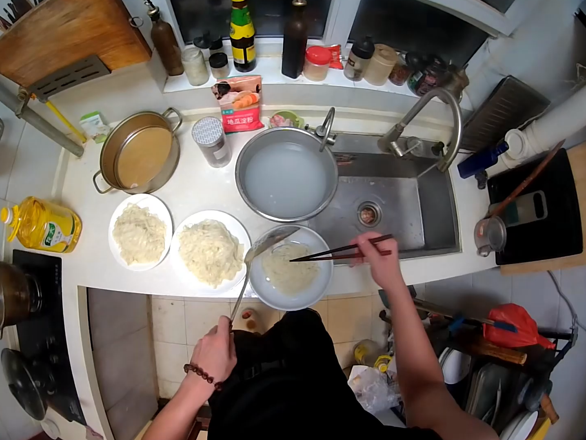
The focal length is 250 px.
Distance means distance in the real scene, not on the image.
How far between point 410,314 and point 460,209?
2.039 ft

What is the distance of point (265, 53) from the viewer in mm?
661

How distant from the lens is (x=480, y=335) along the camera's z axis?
62.9cm

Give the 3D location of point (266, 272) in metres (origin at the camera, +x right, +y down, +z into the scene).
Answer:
(-0.074, 0.149, 0.699)

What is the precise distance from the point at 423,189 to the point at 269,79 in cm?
79.8

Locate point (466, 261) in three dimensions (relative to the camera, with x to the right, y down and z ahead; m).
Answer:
(0.655, 0.159, 0.772)

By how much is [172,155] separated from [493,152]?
1072 mm

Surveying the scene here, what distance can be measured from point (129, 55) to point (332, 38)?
57.3 centimetres

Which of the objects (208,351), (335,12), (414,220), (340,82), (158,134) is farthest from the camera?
(414,220)

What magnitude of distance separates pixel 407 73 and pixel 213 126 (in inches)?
24.44

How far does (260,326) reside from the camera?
4.490 ft

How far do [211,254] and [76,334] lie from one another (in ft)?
2.199

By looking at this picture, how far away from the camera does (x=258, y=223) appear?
730 mm

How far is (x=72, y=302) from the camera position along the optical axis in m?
0.623

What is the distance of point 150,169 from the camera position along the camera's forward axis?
2.451 feet

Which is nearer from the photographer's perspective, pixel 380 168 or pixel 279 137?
pixel 279 137

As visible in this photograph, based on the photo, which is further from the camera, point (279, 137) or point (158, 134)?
point (158, 134)

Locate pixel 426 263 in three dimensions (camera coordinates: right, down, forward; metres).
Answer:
(0.468, 0.153, 0.778)

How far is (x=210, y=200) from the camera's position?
73.3 centimetres

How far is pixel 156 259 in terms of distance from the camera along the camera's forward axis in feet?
2.155

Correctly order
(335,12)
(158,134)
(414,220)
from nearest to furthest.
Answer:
(335,12), (158,134), (414,220)

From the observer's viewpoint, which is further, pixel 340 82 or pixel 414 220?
pixel 414 220

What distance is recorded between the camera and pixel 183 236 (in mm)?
662
